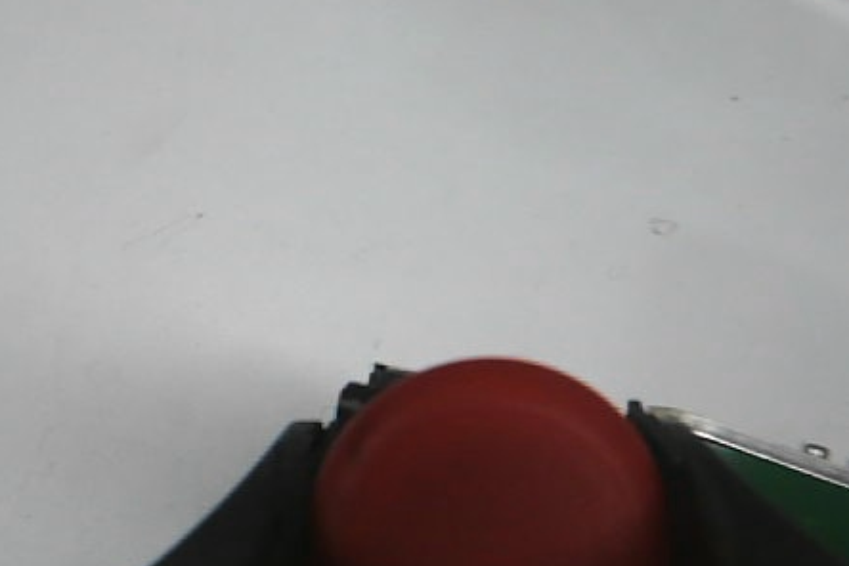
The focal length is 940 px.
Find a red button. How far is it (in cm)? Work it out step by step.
Pixel: (488, 511)
Edge pixels: (314, 554), (666, 554)
Size in the image = 666 − 314 = 352 px
Real size ≈ 3.7 cm
Distance = focal length × real size ÷ size in the image = 940 × 3.7 ÷ 352 = 9.9 cm
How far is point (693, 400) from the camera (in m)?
0.313
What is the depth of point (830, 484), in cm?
24.2
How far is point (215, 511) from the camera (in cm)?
9.4
